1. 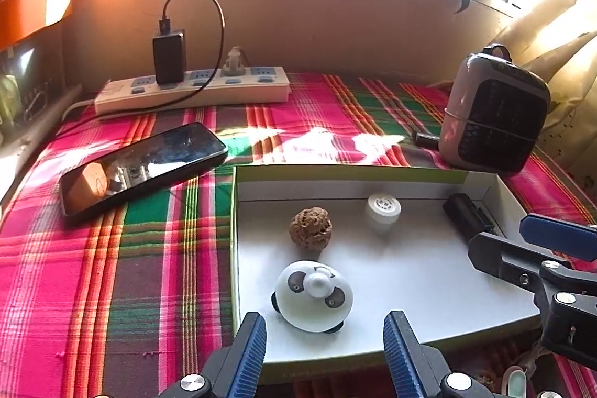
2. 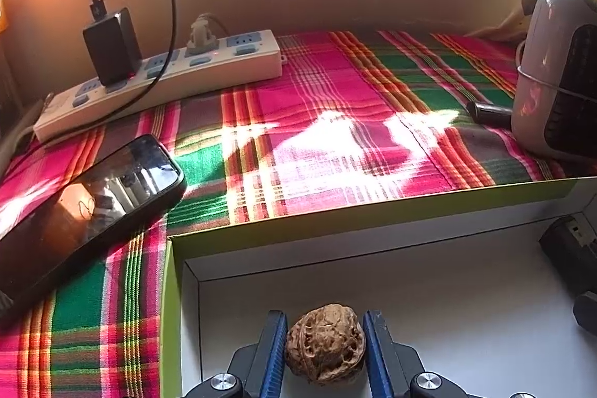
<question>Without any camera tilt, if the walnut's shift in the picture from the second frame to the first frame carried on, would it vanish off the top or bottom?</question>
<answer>top</answer>
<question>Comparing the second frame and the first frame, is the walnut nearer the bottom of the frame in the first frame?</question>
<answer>no</answer>
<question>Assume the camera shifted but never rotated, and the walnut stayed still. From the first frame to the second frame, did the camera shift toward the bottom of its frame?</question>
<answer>no</answer>
